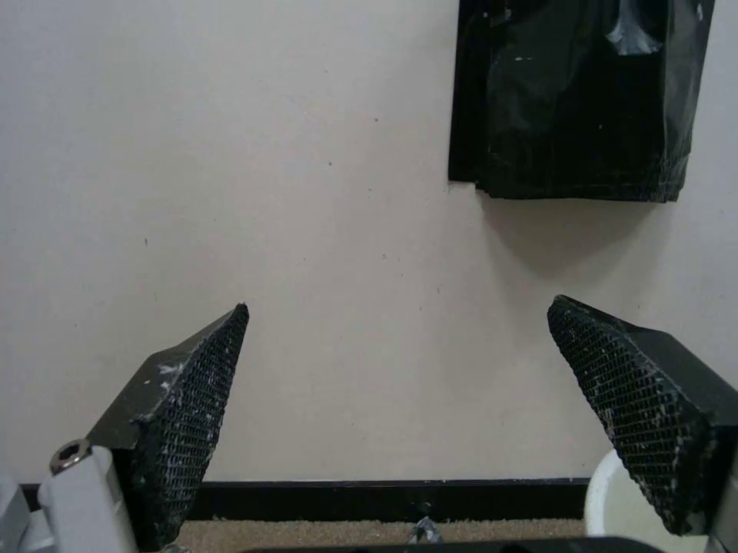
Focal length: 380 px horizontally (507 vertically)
the spot at (586, 465) or the spot at (693, 212) nearer to camera the spot at (693, 212)
Estimate the distance between the camera and the spot at (529, 107). In cm, please. No need to be exact. 42 centimetres
What's the distance to the spot at (498, 399) from the camera position (cm)? No need to be exact. 56 centimetres
Roughly how much farther back than the spot at (611, 148) is the spot at (416, 389) (cm)? No need to be exact. 16 centimetres
depth from camera for the spot at (552, 454)
In cm, please. No need to be exact. 58 centimetres
How far would I have to move to get from the spot at (552, 454) to the spot at (529, 107) in a straight line (cm)? No need to be exact. 40 centimetres
